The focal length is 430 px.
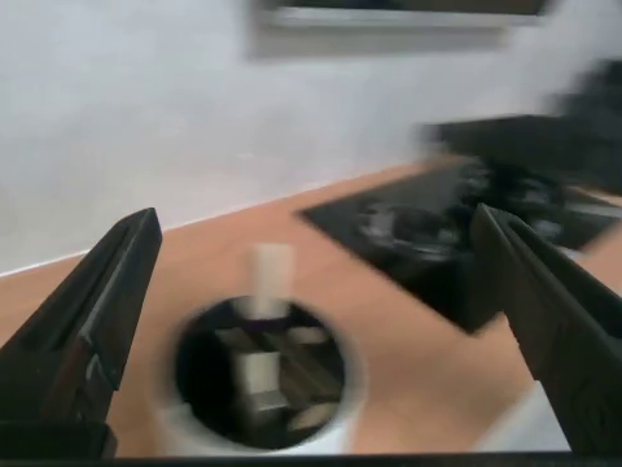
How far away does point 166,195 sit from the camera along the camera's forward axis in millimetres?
816

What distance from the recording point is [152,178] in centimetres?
78.0

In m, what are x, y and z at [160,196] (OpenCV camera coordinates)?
(-0.292, -0.071, 0.806)

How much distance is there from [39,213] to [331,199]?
625 mm

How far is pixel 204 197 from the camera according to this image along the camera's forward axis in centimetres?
88.3

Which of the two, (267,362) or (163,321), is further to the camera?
(163,321)

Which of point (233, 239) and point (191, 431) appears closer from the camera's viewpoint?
point (191, 431)

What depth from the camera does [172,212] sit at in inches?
33.19

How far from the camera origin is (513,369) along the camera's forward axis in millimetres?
655

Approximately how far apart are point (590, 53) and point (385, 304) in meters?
1.230

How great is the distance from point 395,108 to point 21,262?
2.832ft

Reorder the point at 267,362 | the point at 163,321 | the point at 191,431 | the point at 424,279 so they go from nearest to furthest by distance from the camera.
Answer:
the point at 191,431 < the point at 267,362 < the point at 163,321 < the point at 424,279

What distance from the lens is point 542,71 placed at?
1.318 meters

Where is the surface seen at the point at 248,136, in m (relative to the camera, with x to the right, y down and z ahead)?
(-0.133, -0.200, 0.886)

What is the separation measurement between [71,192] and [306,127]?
0.520 metres

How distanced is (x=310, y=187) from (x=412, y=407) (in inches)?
25.97

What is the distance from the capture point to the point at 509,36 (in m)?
1.129

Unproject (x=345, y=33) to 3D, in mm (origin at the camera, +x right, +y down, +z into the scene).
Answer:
(68, -412, 888)

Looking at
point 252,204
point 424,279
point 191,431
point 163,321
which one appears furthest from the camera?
point 252,204

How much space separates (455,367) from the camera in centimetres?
63.2

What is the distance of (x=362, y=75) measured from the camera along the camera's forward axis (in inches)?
39.12

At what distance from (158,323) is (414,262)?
0.496 meters

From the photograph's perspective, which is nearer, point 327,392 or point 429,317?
point 327,392
